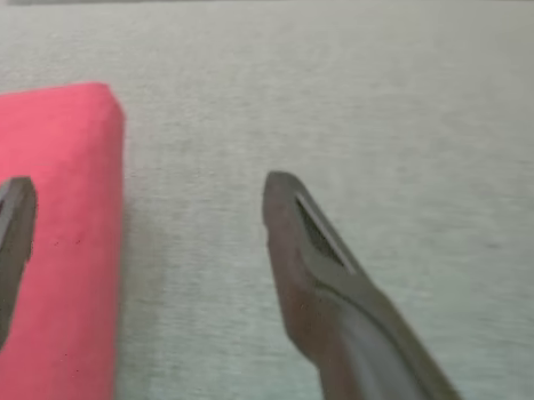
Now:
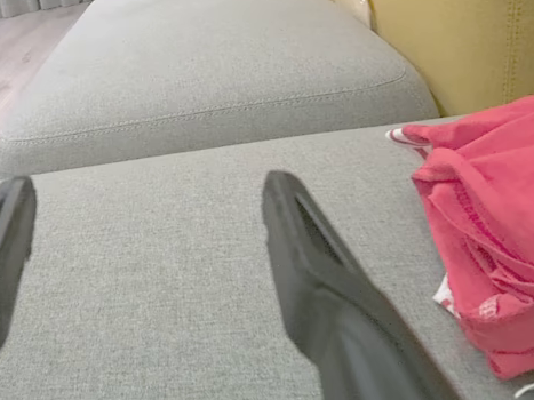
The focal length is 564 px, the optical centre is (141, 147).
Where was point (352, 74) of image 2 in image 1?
out of view
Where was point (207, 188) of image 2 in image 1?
[287, 49]
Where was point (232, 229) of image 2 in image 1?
[324, 111]
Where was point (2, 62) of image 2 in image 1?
out of view
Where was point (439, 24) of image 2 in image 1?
out of view
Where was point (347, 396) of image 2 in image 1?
on the gripper
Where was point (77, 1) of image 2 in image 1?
out of view
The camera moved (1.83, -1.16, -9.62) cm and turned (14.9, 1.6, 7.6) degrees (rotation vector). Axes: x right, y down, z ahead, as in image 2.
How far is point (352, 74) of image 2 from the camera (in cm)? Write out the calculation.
In image 1: out of view, so can't triangulate
Estimated depth ≈ 66.9 cm
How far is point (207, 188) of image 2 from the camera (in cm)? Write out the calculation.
In image 1: (287, 49)
Lens distortion: small
Without the rotation = (287, 49) rotated by (-14.9, -1.6, -7.6) degrees = (264, 179)
Parallax in x = 264 - 207 = 57 px
Pixels from centre = 264 - 141 = 123 px
Depth = (focal length × move right - pixels from centre × move ahead) / parallax = (564 × 1.83 - 123 × (-9.62)) / 57 = (1032.12 - (-1183.26)) / 57 = 2215.38 / 57 = 38.9 cm
